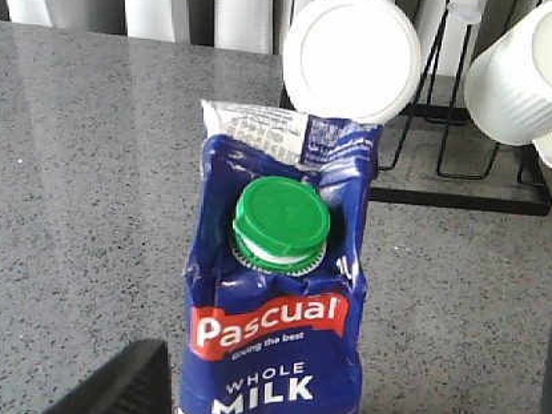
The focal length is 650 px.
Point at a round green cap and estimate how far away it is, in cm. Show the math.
Location: (281, 225)
Opposite edges: (236, 215), (327, 233)
Span in pixels = sqrt((327 - 236)^2 + (233 - 215)^2) = 93 px
Actual span ≈ 2.9 cm
Depth = focal length * actual span / span in pixels = 650 * 2.9 / 93 = 20.3 cm
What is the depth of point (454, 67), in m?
0.679
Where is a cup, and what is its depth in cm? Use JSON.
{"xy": [550, 72], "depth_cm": 42.1}
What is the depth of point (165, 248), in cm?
44.1
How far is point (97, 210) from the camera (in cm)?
45.5
